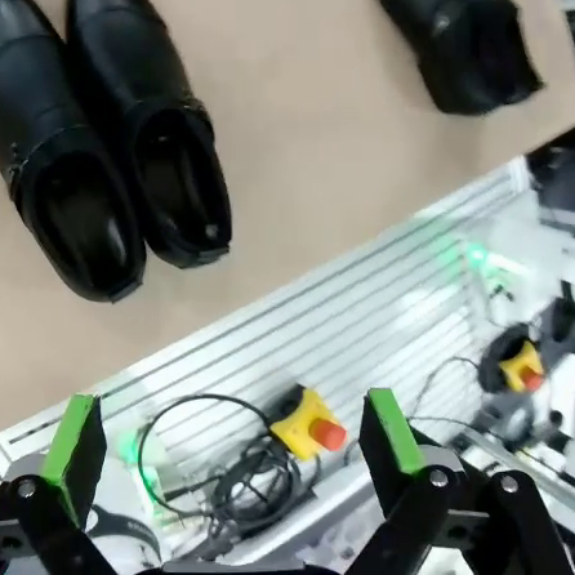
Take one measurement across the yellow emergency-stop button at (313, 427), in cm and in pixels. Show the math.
Actual size: about 8.0 cm
Endpoints: (290, 452), (329, 410)
Size in pixels = sqrt((329 - 290)^2 + (452 - 410)^2) = 57 px
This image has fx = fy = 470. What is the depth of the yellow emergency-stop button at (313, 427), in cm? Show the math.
Distance = focal length * actual size / size in pixels = 470 * 8.0 / 57 = 66.0 cm
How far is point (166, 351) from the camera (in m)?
0.602
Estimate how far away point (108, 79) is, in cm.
30.6
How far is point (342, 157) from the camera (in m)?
0.471
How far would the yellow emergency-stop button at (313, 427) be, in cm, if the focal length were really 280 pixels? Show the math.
Distance = focal length * actual size / size in pixels = 280 * 8.0 / 57 = 39.3 cm
